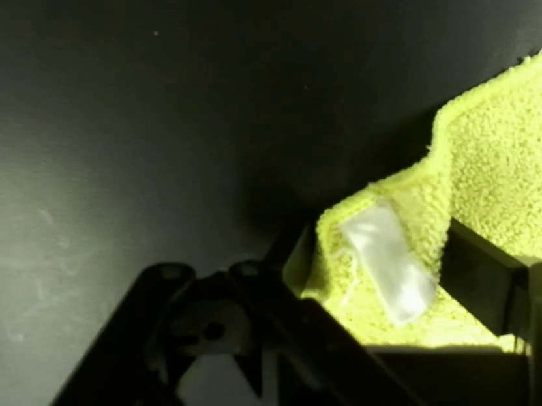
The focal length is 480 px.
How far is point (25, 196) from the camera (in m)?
0.159
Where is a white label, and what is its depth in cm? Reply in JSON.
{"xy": [389, 257], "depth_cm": 15.0}
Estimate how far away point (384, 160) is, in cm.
15.9
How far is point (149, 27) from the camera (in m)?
0.147
